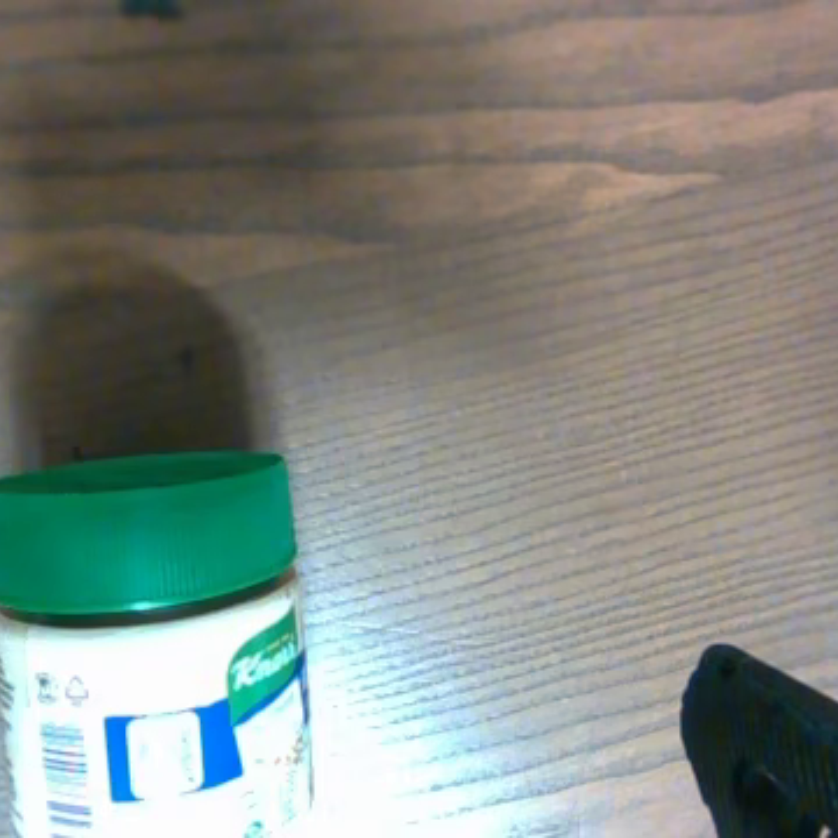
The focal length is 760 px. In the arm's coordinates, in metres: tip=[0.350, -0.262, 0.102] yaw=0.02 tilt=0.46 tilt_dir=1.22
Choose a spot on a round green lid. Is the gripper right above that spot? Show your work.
Round green lid: at (133, 534)
Where the gripper would land: (262, 590)
Gap right in the picture ≈ -0.024 m
Gap up in the picture ≈ 0.011 m
Picture right, in the arm's axes = (cos(yaw), sin(yaw)) = (cos(0.02), sin(0.02)) = (1.000, 0.020)
Picture up, in the arm's axes = (-sin(yaw), cos(yaw)) = (-0.020, 1.000)
Move = gap right * picture right + gap up * picture up = -0.024 * (1.000, 0.020) + 0.011 * (-0.020, 1.000) = (-0.024, 0.011) m
Goal = tip + move = (0.350, -0.262) + (-0.024, 0.011) = (0.326, -0.251) m
Distance to move = sqrt((-0.024)^2 + 0.011^2) = 0.026 m
Lined up (within 0.02 m)? 0.026 >= 0.02, so no
